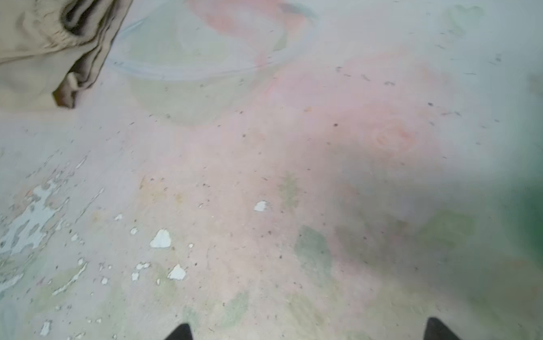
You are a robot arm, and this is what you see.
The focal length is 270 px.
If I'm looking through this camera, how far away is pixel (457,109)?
24.4 centimetres
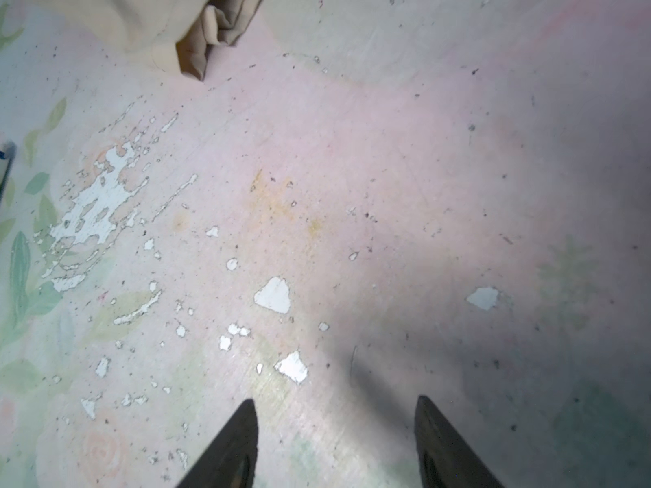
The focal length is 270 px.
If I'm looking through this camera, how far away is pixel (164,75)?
20.0 centimetres
